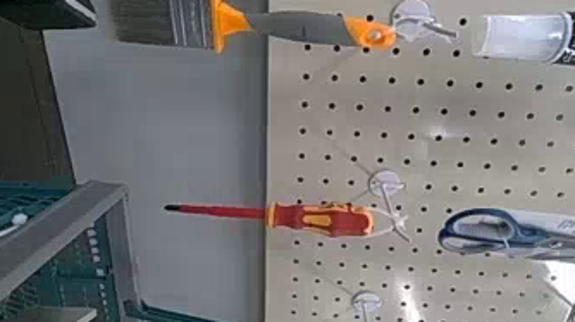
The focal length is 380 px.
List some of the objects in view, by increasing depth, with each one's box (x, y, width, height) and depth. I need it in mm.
- red screwdriver: [165, 203, 209, 35]; 351 mm
- white pegboard hook: [368, 169, 43, 74]; 423 mm

